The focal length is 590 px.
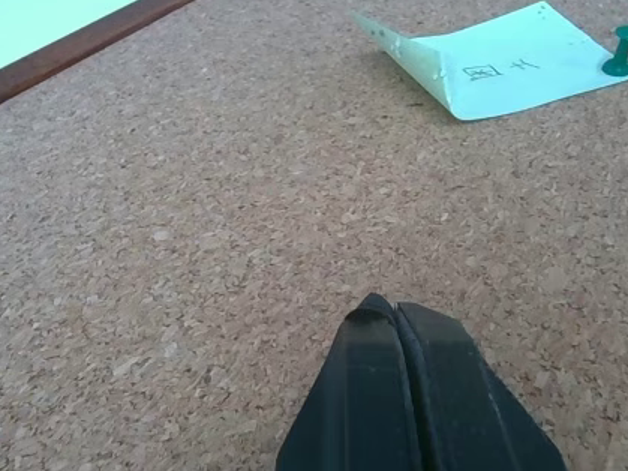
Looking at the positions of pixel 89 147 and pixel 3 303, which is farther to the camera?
pixel 89 147

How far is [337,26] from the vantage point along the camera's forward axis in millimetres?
210

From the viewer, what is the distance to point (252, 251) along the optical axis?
13.1cm

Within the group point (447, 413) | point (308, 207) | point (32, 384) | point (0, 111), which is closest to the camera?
point (447, 413)

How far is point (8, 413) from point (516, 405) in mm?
89

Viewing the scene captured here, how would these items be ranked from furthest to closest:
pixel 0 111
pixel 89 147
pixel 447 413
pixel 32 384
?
pixel 0 111
pixel 89 147
pixel 32 384
pixel 447 413

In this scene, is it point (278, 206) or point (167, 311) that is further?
point (278, 206)

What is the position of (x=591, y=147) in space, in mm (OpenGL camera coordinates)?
(69, 22, -143)

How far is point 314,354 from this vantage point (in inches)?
4.27

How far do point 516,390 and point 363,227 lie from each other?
5.1 cm

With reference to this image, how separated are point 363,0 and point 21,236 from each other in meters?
0.15

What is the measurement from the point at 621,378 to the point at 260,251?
0.249ft

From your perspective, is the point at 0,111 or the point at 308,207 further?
the point at 0,111

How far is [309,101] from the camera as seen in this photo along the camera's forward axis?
0.572 feet

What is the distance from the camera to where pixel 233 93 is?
0.602ft

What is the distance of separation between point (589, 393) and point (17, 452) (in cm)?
9.8

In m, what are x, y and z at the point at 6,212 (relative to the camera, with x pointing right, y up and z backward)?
(-0.078, 0.006, -0.153)

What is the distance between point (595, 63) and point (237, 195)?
0.11 metres

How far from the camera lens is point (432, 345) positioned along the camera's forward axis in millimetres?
82

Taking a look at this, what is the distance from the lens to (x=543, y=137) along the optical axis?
148mm

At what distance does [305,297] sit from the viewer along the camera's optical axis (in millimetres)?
119

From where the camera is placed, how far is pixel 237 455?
96mm

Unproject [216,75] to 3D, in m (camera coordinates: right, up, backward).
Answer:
(-0.031, 0.051, -0.193)
